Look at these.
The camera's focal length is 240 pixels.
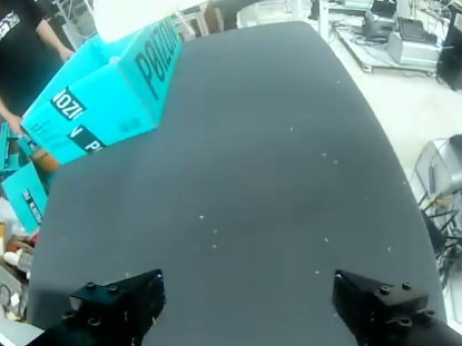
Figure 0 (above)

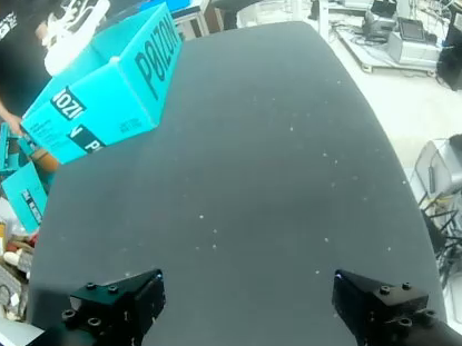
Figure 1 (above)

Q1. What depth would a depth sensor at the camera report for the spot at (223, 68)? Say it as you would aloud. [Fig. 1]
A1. forty-nine centimetres

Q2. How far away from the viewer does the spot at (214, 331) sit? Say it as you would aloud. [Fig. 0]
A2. twenty-one centimetres

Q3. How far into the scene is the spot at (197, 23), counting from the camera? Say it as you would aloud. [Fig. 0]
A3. one hundred sixteen centimetres

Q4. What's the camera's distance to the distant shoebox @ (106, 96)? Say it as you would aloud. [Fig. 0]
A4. thirty-four centimetres

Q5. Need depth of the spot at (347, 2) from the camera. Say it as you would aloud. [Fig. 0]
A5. two hundred centimetres

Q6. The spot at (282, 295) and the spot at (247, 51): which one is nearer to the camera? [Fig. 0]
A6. the spot at (282, 295)

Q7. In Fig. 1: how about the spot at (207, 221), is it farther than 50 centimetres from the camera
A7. no

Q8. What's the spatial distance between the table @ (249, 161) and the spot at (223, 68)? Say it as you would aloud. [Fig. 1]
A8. twenty-eight centimetres

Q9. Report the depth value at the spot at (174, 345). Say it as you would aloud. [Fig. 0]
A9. twenty-one centimetres

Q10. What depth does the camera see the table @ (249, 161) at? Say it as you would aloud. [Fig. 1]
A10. thirty-three centimetres

